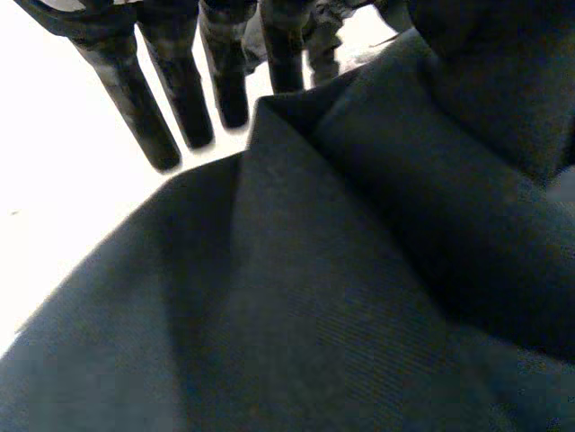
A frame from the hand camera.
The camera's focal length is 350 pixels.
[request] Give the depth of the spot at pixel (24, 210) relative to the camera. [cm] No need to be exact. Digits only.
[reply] 60
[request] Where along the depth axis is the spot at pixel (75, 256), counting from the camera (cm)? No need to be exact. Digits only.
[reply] 65
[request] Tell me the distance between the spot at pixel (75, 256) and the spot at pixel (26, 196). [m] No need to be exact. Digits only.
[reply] 0.13
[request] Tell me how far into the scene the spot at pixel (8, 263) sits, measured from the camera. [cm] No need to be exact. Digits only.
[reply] 58
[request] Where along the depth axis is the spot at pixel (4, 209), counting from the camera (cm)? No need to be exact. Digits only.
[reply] 58
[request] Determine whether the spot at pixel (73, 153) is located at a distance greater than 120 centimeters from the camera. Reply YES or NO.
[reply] NO
